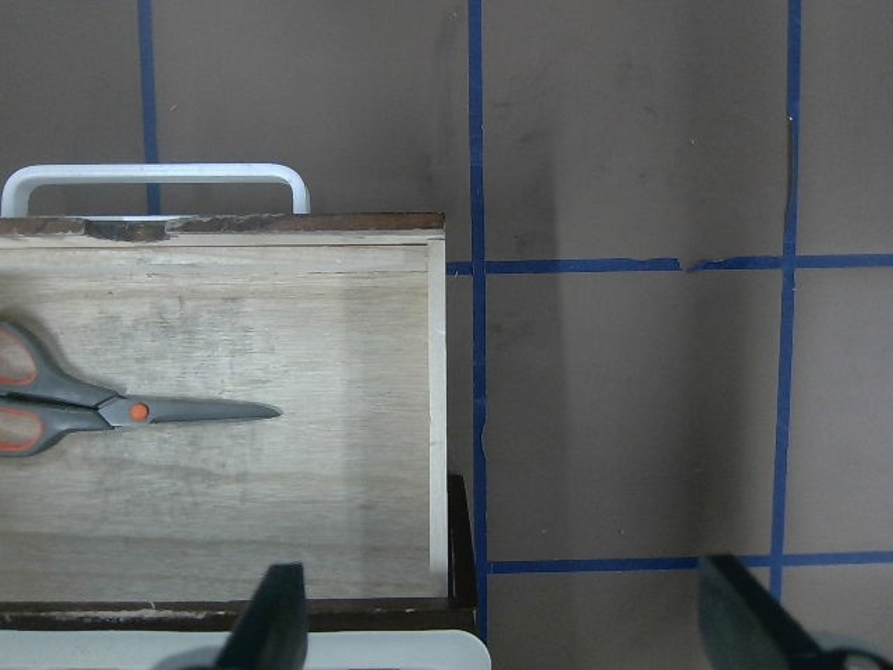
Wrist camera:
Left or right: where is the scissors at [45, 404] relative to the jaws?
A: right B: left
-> B: left
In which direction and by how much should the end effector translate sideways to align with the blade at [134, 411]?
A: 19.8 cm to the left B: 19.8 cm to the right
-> A: 19.8 cm to the left
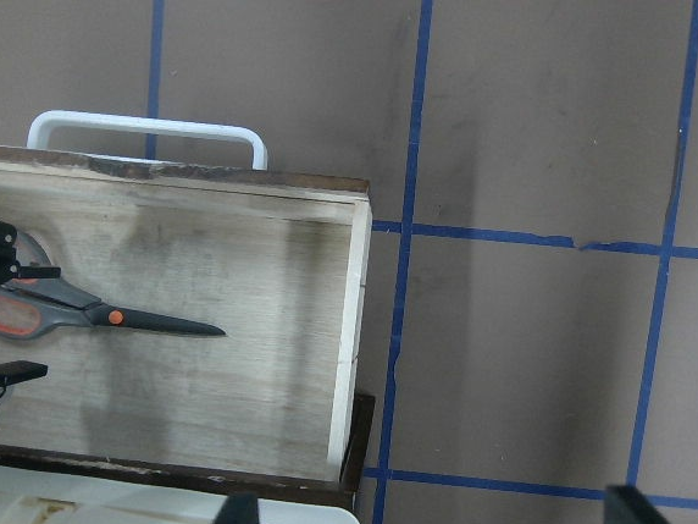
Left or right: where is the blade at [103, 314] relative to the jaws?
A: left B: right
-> A: left
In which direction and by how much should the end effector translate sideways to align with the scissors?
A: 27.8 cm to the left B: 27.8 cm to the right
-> A: 27.8 cm to the left
